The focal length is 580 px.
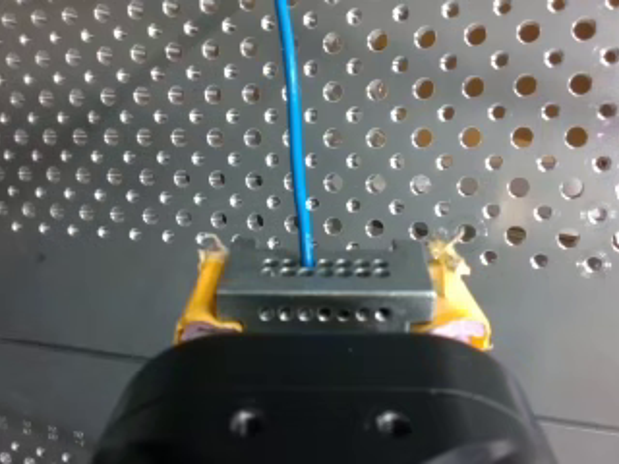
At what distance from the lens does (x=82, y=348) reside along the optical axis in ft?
1.112

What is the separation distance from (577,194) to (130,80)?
217 mm

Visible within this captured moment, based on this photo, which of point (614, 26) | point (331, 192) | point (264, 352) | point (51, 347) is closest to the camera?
point (264, 352)

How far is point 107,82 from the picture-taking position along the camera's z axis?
0.304 m

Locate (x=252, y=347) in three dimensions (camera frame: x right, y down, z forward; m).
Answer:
(-0.009, 0.017, 0.088)

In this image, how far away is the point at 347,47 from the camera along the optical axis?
255 mm

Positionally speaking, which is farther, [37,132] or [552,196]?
[37,132]

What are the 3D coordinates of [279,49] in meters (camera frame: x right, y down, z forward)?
(-0.013, -0.083, 0.267)

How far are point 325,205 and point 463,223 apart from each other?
63 millimetres

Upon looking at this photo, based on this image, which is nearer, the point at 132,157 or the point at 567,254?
the point at 567,254

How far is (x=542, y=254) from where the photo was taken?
0.239m

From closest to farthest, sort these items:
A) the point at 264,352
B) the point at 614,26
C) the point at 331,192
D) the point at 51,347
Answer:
1. the point at 264,352
2. the point at 614,26
3. the point at 331,192
4. the point at 51,347

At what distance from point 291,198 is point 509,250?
4.00 inches

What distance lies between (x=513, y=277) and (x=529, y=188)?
3.8 centimetres

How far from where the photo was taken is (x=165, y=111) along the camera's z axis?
0.294 metres

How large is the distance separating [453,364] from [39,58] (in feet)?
0.999

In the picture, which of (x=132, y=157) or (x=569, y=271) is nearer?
(x=569, y=271)

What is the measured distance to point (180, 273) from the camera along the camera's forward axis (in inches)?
12.06

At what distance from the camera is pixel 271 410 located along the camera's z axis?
0.249ft

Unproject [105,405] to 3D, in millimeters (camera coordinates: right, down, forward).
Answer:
(-117, 100, 338)

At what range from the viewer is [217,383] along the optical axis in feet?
0.265

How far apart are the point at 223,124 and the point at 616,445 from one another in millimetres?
225

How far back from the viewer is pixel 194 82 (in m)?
0.286
